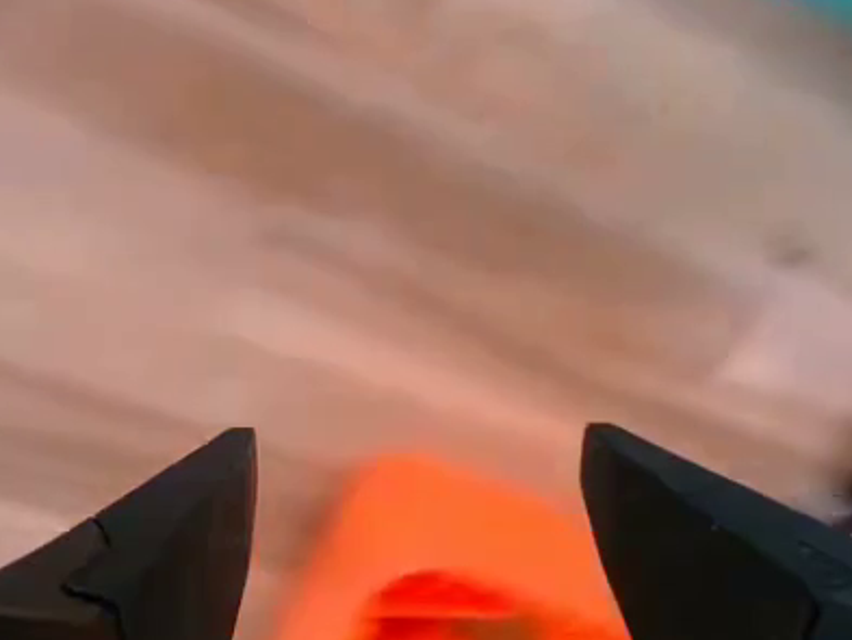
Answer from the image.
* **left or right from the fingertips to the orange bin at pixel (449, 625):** Right
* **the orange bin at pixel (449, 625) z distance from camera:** 23 centimetres
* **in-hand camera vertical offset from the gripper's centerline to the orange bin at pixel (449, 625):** 11 centimetres down
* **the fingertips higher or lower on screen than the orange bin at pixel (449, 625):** Higher
